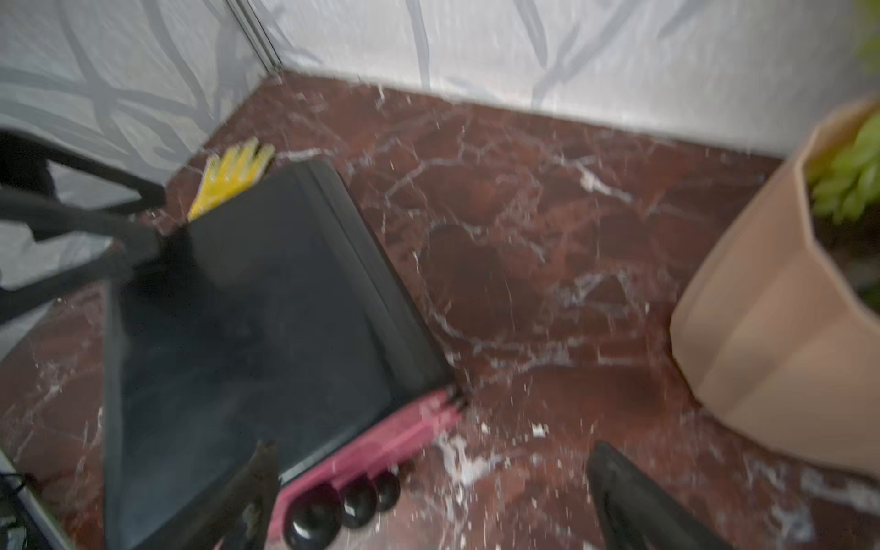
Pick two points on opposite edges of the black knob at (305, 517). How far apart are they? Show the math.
Actual size ≈ 2.7 cm
Endpoints: (285, 517), (341, 517)
Apparent size = 341 - 285 = 56 px
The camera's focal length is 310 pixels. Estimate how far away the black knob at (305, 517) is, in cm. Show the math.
Distance from the camera = focal length × actual size / apparent size = 310 × 2.7 / 56 = 14.9 cm
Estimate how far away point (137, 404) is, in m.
0.17
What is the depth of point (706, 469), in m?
0.26
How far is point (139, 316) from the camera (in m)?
0.20
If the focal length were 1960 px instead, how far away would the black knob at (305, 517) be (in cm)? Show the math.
Distance from the camera = focal length × actual size / apparent size = 1960 × 2.7 / 56 = 94.5 cm
